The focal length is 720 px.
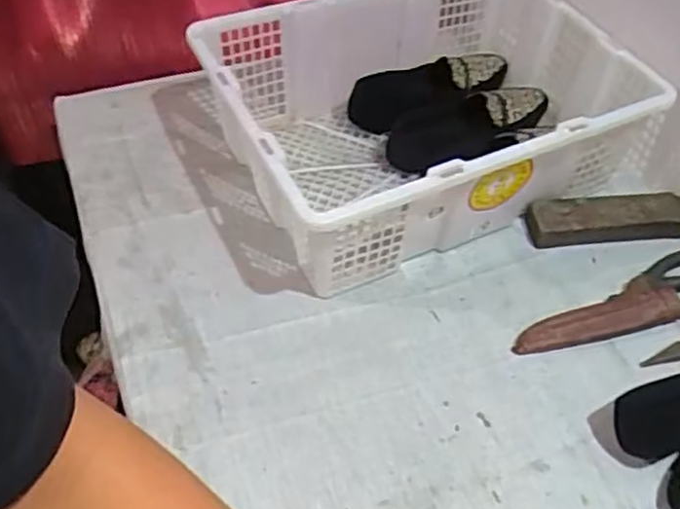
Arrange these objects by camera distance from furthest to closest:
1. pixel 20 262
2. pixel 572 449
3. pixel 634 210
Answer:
pixel 634 210 > pixel 572 449 > pixel 20 262

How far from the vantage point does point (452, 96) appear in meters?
0.956

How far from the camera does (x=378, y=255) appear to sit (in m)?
0.767

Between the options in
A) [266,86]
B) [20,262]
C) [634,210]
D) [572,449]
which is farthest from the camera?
[266,86]

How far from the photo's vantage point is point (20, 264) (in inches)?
12.68

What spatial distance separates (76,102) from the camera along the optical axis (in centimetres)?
100.8

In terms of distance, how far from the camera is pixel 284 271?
82.4 cm

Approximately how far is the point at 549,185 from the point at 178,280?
0.432m

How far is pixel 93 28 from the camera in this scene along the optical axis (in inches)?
44.07

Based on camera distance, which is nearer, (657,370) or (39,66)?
(657,370)

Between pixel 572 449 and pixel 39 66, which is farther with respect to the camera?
pixel 39 66

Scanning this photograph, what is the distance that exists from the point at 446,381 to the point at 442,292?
0.115 m

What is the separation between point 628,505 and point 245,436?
13.93 inches

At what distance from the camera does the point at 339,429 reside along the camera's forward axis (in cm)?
70.1

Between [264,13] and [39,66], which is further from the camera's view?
[39,66]

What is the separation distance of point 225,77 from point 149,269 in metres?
0.223

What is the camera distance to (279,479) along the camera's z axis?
0.669 metres

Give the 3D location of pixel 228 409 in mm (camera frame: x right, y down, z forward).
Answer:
(-105, 146, 709)

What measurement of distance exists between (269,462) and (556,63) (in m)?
0.630

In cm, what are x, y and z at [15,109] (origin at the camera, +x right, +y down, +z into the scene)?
(-45.7, -20.6, 104.3)

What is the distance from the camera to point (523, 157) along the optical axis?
2.378 feet

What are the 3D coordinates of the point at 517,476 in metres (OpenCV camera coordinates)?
(0.164, 0.204, 0.669)

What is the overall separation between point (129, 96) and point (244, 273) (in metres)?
0.351
